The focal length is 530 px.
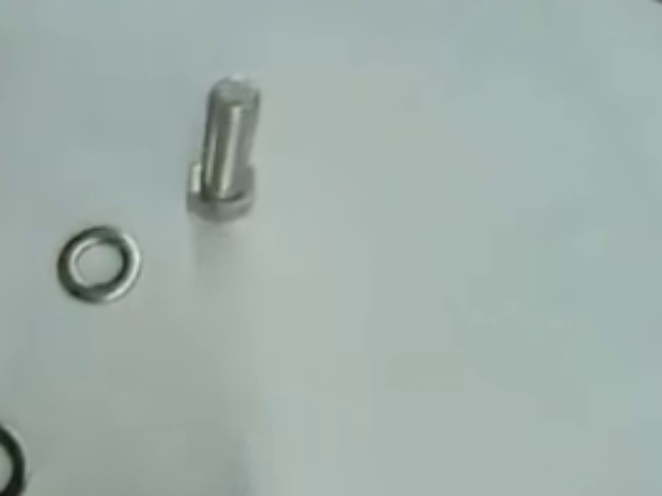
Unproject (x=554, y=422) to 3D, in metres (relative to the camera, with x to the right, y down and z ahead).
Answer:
(0.112, 0.079, 0.233)

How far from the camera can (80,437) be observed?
0.566 ft

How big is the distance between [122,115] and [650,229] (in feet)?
1.14

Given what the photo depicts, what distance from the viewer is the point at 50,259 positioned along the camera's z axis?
205 millimetres

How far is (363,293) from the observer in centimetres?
23.6

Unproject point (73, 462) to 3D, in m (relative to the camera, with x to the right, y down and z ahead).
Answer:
(-0.096, 0.078, 0.167)

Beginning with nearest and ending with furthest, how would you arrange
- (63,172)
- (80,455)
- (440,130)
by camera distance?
(80,455) → (63,172) → (440,130)

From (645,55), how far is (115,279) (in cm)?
59.0

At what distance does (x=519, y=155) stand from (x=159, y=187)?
21.7 cm

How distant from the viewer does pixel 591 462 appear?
22.9cm

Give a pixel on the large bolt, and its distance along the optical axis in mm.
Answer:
(226,150), 204 mm

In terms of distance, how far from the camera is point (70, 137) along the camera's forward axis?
9.41 inches

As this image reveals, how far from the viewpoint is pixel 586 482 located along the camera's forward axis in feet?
0.73

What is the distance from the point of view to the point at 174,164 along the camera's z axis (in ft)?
0.80

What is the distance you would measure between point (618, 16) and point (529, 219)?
437mm

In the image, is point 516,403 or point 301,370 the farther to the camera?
point 516,403

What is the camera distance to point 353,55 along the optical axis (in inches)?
12.64

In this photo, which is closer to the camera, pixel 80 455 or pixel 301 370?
pixel 80 455
